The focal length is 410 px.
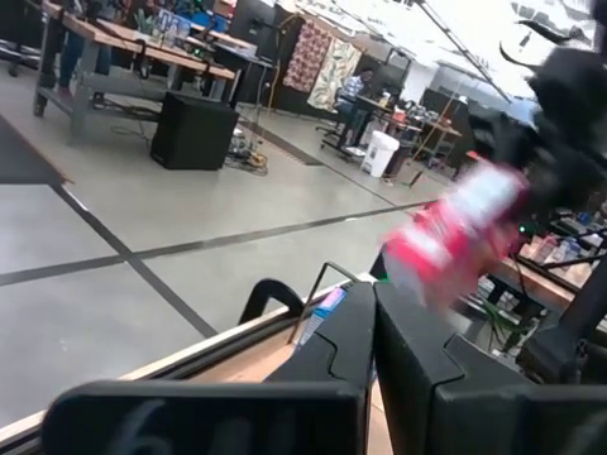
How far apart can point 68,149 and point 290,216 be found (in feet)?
5.53

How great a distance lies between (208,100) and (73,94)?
0.98 m

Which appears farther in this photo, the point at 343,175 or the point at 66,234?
the point at 343,175

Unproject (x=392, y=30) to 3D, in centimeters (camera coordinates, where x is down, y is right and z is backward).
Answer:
(-247.0, 112.6, -506.9)

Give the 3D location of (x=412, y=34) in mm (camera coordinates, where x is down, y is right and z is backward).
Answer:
(-2415, 1375, -5029)

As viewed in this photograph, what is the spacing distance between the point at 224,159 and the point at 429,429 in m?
4.04

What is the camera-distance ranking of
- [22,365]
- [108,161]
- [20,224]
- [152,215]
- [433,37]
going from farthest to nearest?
[433,37]
[108,161]
[152,215]
[20,224]
[22,365]

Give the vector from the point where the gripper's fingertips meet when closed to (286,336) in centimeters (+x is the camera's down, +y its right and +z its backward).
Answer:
(15.2, -4.5, -53.9)

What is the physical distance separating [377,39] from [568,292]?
4.48 metres

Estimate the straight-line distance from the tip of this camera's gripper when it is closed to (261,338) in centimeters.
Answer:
53.3

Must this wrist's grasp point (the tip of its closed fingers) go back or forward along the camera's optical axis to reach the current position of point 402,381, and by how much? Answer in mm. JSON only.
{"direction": "back", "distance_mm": 34}

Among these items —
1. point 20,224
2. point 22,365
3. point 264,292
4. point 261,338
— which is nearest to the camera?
point 261,338

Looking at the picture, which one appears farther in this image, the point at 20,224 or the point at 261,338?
the point at 20,224

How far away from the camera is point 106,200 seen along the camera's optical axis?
263.8 centimetres

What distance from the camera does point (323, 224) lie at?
11.699ft

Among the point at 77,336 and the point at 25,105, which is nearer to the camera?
the point at 77,336

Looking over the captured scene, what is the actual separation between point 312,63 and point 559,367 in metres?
4.02

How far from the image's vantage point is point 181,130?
3.33 m

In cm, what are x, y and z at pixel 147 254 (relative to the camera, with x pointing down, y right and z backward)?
(14.7, -83.0, -226.9)

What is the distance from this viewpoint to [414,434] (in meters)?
0.07

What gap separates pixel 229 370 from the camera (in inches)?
21.34

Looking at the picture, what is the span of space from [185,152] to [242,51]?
1.21 meters

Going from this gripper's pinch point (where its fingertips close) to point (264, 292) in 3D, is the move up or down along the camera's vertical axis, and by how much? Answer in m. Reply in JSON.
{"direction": "down", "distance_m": 0.092}

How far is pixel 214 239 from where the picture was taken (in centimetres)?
266.2

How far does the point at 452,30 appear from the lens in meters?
4.86

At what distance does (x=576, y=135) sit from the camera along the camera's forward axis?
0.31m

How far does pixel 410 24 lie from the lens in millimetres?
4997
